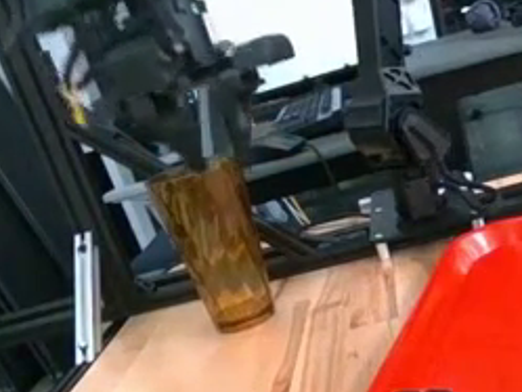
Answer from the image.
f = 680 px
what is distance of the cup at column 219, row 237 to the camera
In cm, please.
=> around 64.5 cm
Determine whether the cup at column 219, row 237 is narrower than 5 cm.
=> no
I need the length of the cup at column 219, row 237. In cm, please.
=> around 15.6 cm
